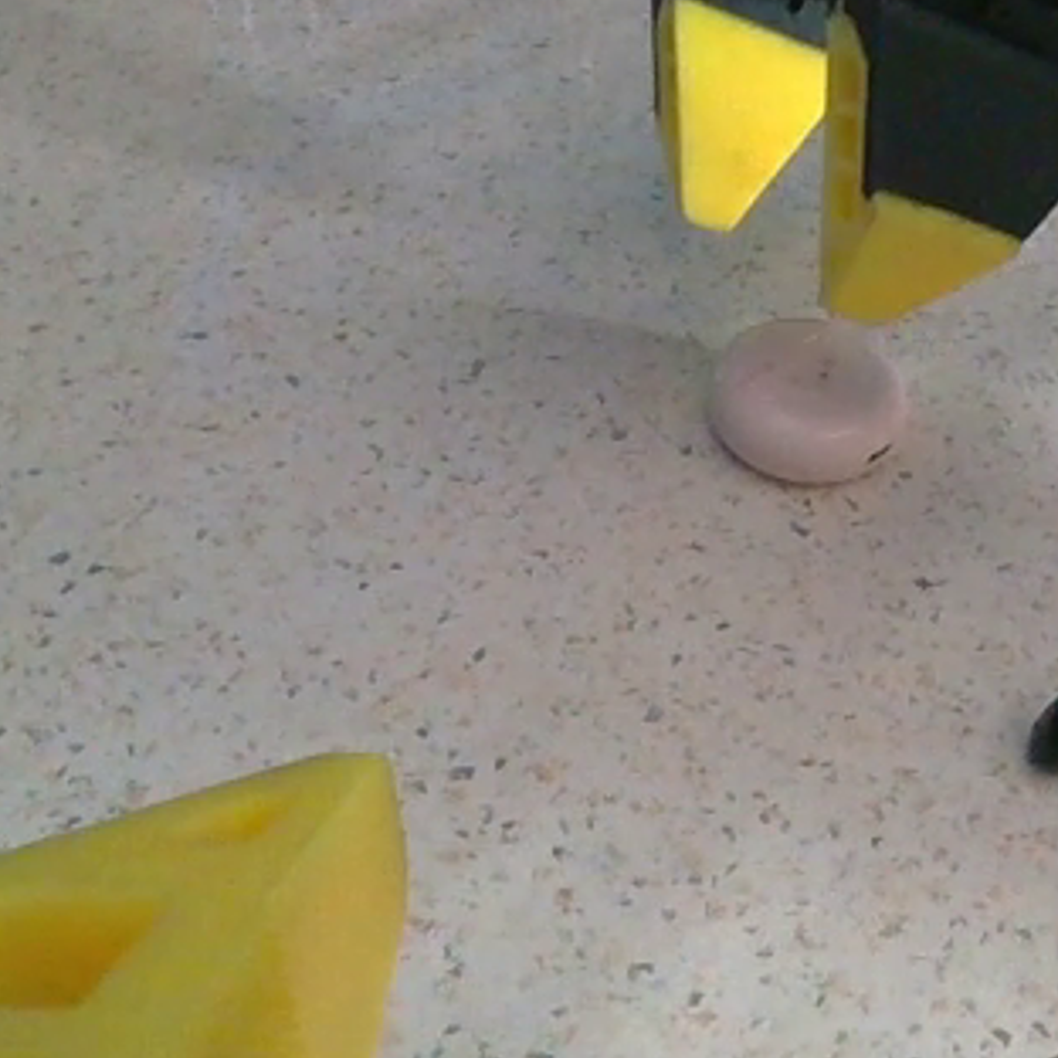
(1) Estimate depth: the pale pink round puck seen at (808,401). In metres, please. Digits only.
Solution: 0.320
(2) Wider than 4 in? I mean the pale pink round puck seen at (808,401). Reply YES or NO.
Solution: NO.
